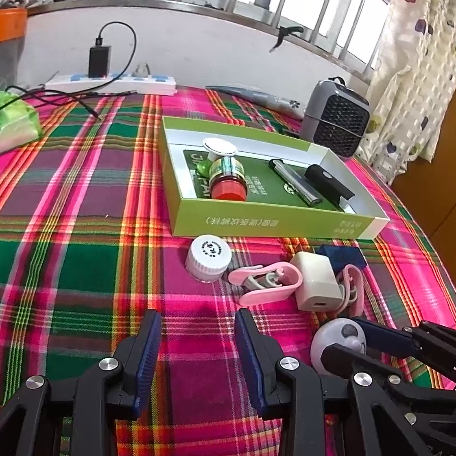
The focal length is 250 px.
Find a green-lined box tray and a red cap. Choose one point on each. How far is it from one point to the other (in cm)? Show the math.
Green-lined box tray: pixel (272, 210), depth ≈ 17.4 cm
Red cap: pixel (227, 190), depth ≈ 17.9 cm
Offset across the image ≈ 3.6 cm
Depth offset = 17.9 − 17.4 = 0.5 cm
Distance = √(offset across the image² + depth offset²) = √(3.6² + 0.5²) = 3.6 cm
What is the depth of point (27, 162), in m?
0.205
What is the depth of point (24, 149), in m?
0.217
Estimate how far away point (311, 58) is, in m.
0.534
